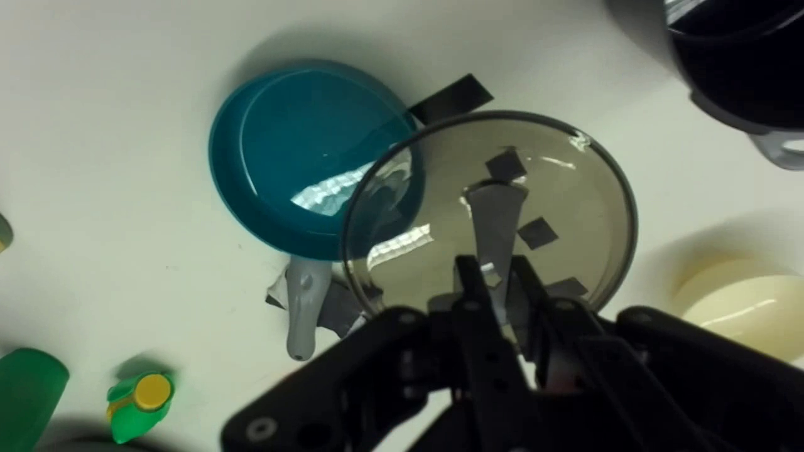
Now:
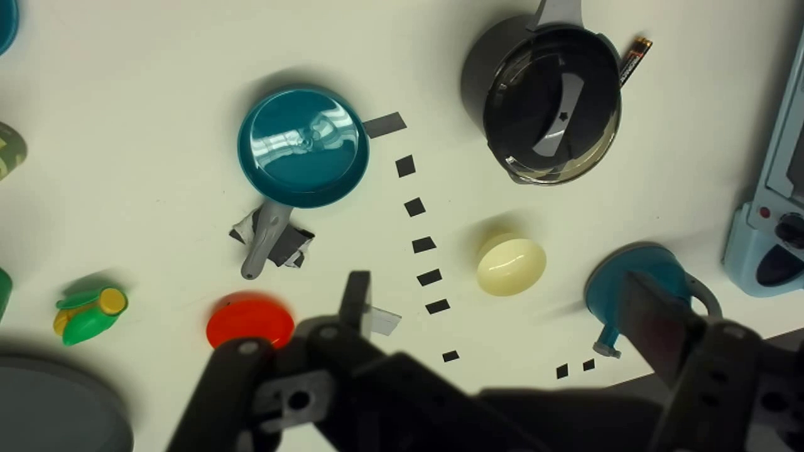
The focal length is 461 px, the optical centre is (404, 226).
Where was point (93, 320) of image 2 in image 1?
[135, 417]
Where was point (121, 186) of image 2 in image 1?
[120, 254]
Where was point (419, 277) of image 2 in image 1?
hidden
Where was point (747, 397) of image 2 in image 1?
on the gripper
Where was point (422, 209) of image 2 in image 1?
[551, 236]
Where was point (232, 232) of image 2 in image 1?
[268, 298]
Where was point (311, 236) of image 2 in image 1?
[378, 292]
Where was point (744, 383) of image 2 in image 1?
on the gripper
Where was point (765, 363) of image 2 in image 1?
on the gripper
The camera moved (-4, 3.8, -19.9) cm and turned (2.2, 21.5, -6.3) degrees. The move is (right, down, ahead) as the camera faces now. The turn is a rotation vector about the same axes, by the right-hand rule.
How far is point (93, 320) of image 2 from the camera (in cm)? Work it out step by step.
In image 1: (135, 417)
Lens distortion: small
Without the rotation = (135, 417) rotated by (-2.2, -21.5, 6.3) degrees = (-226, 467)
Disparity in x = -226 - 93 = -319 px
Pixels from centre = -226 - 404 = -630 px
Depth = (focal length × move right - pixels from centre × move ahead) / disparity = (461 × (-4) - (-630) × (-19.9)) / (-319) = (-1844 - 12537) / (-319) = -14381 / (-319) = 45.1 cm
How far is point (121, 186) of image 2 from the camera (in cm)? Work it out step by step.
In image 1: (120, 254)
Lens distortion: small
Without the rotation = (120, 254) rotated by (-2.2, -21.5, 6.3) degrees = (-215, 231)
Disparity in x = -215 - 121 = -336 px
Pixels from centre = -215 - 404 = -619 px
Depth = (focal length × move right - pixels from centre × move ahead) / disparity = (461 × (-4) - (-619) × (-19.9)) / (-336) = (-1844 - 12318.1) / (-336) = -14162.1 / (-336) = 42.1 cm
